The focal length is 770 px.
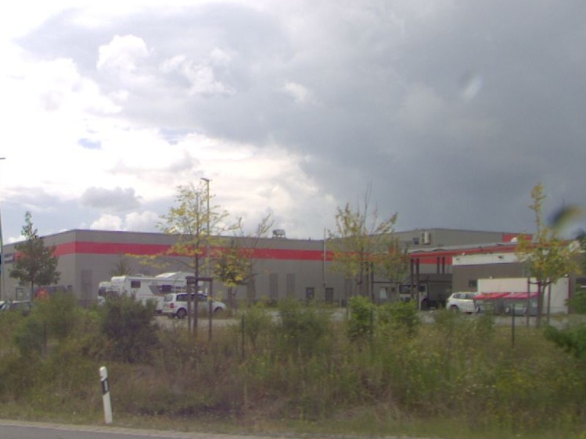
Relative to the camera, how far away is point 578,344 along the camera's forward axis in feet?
52.2

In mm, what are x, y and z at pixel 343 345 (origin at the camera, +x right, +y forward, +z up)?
(1101, 17808, -2766)

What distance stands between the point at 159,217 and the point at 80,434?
9481 mm

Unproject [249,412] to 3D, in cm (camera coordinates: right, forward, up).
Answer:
(-89, 1569, -382)

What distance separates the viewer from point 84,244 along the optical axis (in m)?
68.0

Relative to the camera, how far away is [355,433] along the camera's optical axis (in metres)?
12.8

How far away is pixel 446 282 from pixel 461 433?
66.8 m

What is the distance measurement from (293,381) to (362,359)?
5.04ft

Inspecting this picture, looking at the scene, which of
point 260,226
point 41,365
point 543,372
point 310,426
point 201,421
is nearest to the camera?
point 310,426

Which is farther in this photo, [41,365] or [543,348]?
[41,365]

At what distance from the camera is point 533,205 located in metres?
25.0

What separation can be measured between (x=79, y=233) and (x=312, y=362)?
179 feet

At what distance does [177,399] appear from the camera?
16.3 metres

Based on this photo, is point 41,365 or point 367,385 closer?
point 367,385

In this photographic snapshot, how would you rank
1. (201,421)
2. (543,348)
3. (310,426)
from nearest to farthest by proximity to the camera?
1. (310,426)
2. (201,421)
3. (543,348)

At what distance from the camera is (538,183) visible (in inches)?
988

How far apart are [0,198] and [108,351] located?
58.1 feet

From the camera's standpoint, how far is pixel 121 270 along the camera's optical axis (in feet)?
196

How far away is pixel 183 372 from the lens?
58.1 feet

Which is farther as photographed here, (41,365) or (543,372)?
(41,365)

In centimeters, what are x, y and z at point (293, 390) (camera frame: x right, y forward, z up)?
(-1, 1618, -347)

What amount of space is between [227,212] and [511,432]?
1068 centimetres

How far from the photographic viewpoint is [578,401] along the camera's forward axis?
603 inches
